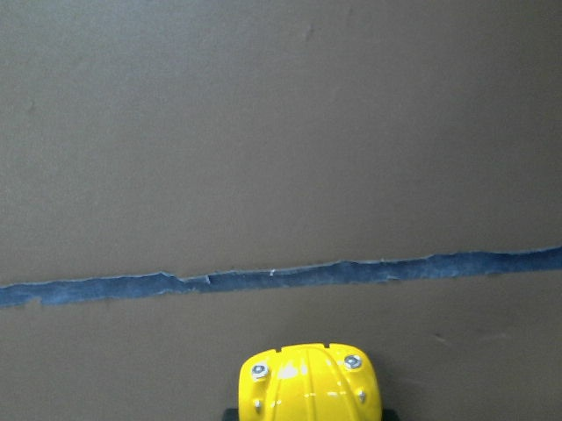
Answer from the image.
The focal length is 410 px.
Point (296, 65) and point (255, 379): which is further from the camera?
(a) point (296, 65)
(b) point (255, 379)

(a) point (296, 65)

